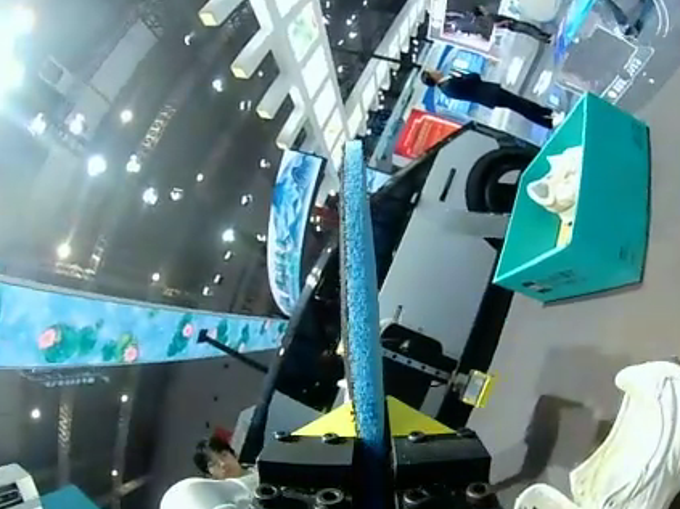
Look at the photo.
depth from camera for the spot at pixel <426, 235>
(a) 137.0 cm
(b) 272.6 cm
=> b
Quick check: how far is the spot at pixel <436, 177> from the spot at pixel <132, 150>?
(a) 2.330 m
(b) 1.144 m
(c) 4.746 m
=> c
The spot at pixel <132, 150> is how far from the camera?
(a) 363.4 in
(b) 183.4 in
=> b
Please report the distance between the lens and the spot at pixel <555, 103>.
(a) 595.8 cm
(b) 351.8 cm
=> b
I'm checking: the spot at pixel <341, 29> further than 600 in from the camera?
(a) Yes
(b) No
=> b
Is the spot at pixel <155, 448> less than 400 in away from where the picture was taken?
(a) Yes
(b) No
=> a
